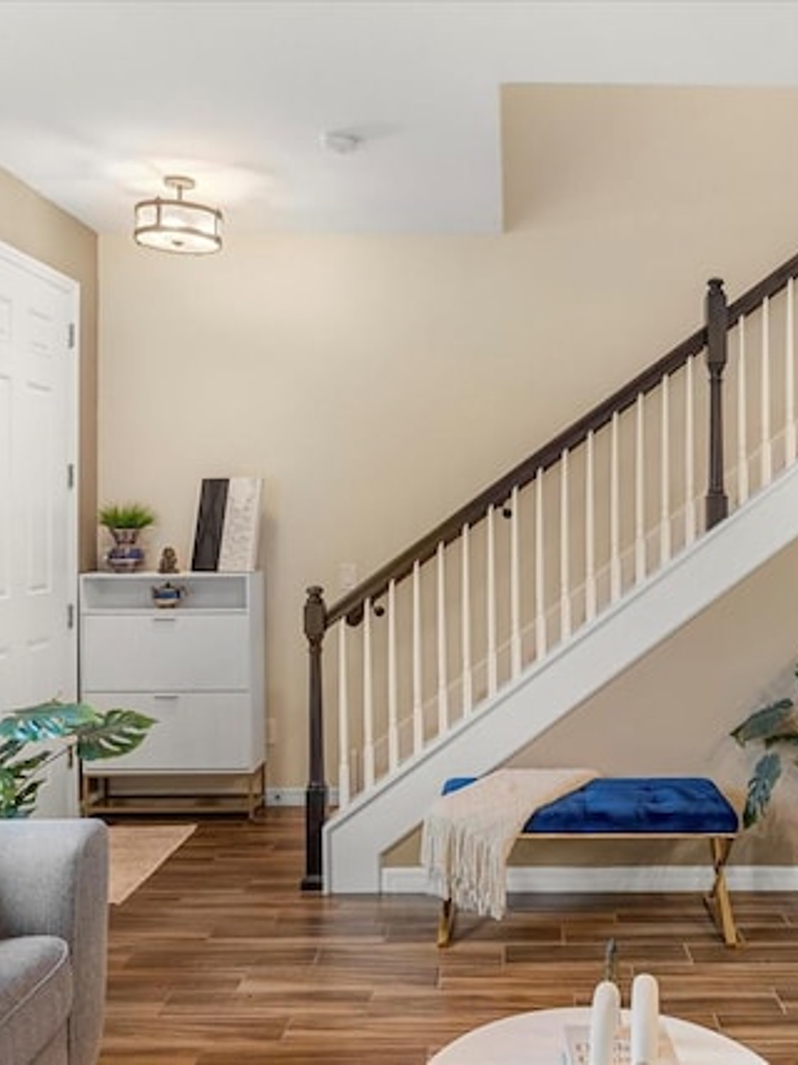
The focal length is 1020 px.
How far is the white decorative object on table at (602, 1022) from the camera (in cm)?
180.5
